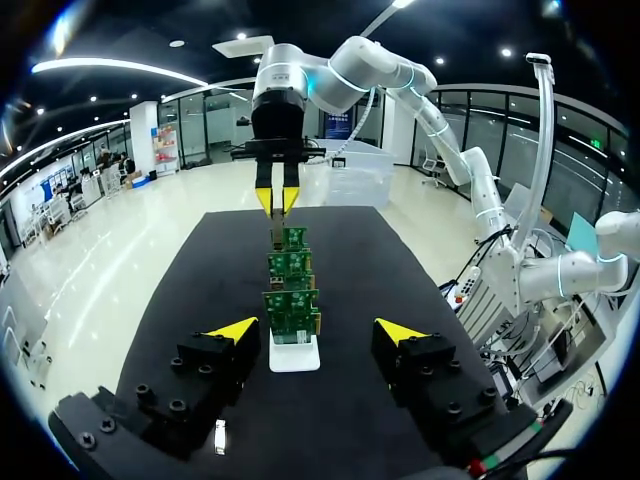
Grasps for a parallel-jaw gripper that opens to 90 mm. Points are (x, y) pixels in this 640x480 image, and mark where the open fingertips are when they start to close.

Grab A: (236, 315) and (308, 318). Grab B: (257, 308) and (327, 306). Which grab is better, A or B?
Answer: B

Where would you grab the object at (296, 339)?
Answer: [[257, 314], [325, 302]]

